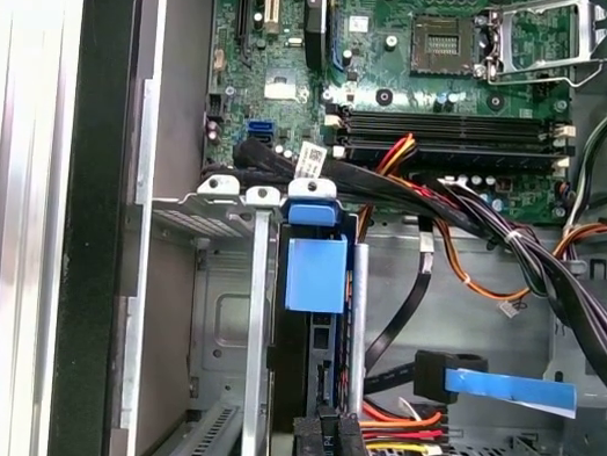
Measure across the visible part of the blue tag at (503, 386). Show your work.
Physical size ~ 3.4 cm
Edge pixels: (445, 373), (576, 402)
Apparent size = sqrt((576 - 445)**2 + (402 - 373)**2) = 134 px
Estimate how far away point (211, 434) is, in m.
0.247
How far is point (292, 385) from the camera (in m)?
0.168
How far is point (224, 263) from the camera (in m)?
0.319
